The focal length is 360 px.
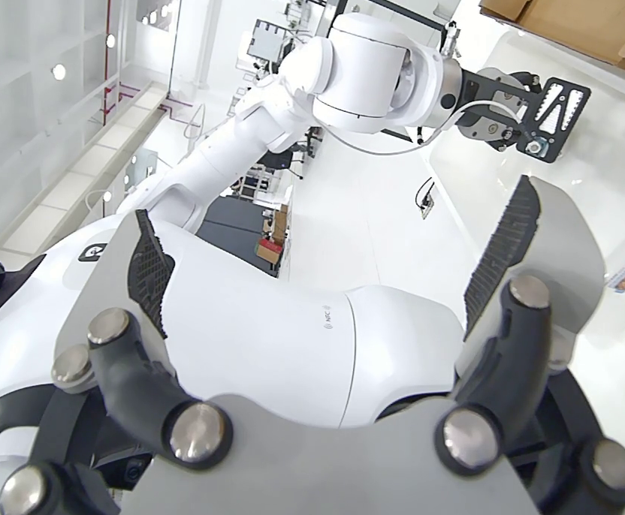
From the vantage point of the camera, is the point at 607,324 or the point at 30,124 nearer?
the point at 607,324

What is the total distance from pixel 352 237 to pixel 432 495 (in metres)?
3.186

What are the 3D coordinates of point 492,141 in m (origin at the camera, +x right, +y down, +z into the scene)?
(0.201, -0.130, 0.385)

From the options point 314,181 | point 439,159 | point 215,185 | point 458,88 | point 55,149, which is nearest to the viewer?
point 458,88

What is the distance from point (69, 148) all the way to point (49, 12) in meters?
2.224

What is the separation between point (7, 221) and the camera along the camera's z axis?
5637 millimetres

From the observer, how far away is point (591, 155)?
0.352 meters

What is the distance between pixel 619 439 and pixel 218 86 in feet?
24.954

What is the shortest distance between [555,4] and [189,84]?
7.582m

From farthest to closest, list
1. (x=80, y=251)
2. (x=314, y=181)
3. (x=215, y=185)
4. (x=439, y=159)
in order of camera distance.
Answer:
(x=314, y=181)
(x=439, y=159)
(x=215, y=185)
(x=80, y=251)

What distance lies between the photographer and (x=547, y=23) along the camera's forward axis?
1.396 feet

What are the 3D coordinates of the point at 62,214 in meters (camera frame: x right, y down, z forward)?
(-4.041, -0.692, 5.934)

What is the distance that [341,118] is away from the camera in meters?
0.327

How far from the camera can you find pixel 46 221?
5871 mm

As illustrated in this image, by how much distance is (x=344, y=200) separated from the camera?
3644 millimetres

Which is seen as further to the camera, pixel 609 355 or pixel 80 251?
pixel 80 251

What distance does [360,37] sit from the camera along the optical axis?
0.283 m

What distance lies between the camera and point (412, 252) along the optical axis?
2.199m

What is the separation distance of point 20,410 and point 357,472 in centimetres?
44.0

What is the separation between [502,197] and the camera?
0.481 meters

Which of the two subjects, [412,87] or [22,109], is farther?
[22,109]

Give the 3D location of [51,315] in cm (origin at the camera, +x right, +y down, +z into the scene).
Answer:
(-27.1, 5.9, 39.9)

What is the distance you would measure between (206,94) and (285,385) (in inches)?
296.84
